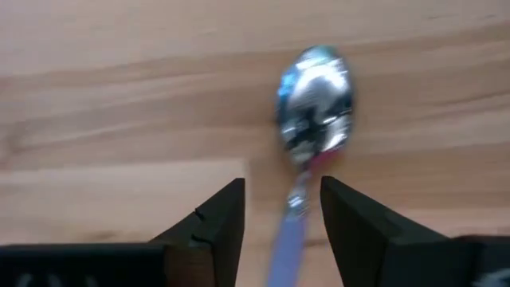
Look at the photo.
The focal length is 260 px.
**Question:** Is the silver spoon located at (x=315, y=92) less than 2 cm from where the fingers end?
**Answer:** Nope.

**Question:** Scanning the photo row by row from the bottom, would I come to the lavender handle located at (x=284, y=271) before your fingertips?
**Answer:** Yep.

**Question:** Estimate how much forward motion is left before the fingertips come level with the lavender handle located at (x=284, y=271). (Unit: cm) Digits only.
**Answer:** 1.8

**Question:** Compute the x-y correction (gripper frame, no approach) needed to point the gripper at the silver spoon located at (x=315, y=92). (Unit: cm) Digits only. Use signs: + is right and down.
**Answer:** 1.5, -3.7

